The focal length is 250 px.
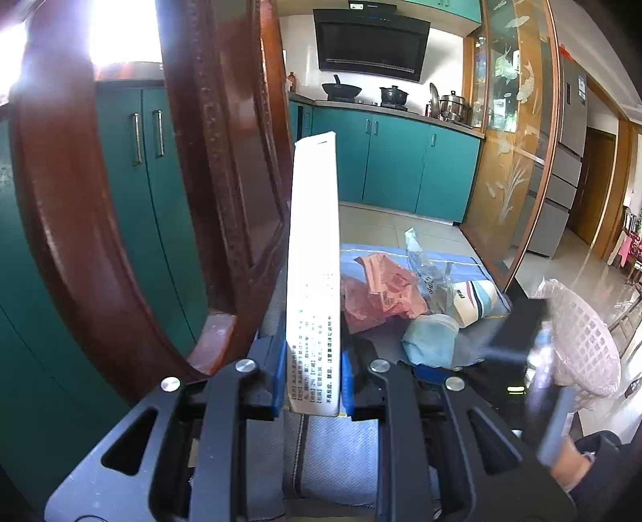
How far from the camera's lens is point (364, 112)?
147.9 cm

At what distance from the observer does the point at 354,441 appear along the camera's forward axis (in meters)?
0.18

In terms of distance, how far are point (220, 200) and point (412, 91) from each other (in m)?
2.25

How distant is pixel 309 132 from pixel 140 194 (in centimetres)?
140.5

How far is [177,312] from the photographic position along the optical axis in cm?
54.6

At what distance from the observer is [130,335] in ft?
0.29

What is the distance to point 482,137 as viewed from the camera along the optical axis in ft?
4.36

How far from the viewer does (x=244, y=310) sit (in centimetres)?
20.1

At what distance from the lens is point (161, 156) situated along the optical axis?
411mm

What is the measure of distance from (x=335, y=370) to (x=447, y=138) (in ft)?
6.16

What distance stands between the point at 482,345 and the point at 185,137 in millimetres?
403

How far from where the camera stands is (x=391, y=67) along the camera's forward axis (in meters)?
1.56

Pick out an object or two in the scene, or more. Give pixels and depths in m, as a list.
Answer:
- wooden chair (224,200): 0.173 m
- flat white box (314,281): 0.107 m

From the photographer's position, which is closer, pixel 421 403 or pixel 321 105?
pixel 421 403

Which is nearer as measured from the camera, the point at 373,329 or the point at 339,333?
the point at 339,333

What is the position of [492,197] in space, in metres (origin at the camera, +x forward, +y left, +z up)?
(1.267, -1.189, 0.399)

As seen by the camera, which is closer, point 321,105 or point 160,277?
point 160,277

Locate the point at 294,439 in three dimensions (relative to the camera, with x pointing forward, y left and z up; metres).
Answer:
(0.180, 0.015, -0.165)
